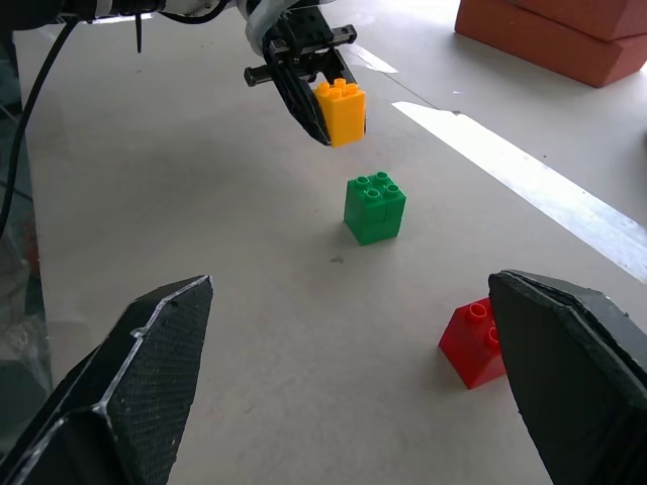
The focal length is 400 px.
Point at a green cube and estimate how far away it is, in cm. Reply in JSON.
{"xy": [374, 211], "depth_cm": 26.3}
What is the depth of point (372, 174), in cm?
33.8
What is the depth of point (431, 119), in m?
0.406
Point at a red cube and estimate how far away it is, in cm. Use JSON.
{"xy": [470, 338], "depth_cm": 19.9}
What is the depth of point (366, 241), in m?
0.279
